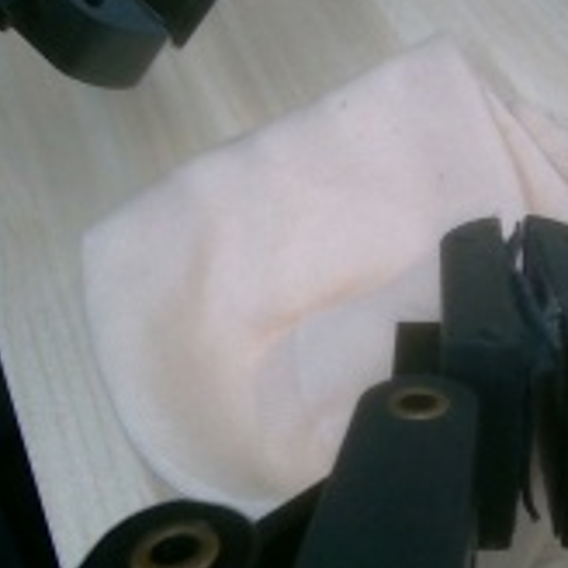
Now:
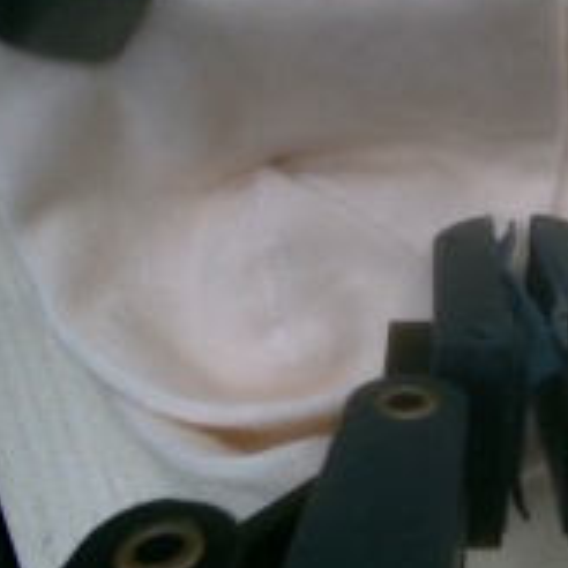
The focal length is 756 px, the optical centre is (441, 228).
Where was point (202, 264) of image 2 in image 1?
[240, 320]
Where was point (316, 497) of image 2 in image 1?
on the gripper
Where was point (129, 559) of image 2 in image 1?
on the gripper
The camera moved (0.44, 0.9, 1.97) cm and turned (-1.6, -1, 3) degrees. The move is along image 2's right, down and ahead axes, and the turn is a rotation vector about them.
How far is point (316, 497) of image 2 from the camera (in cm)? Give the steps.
Same point in image 1: it moves with the camera, so can't triangulate
Depth by eye: about 5.4 cm
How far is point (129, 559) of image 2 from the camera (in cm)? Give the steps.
Same point in image 1: it moves with the camera, so can't triangulate
Depth by eye: about 5.2 cm
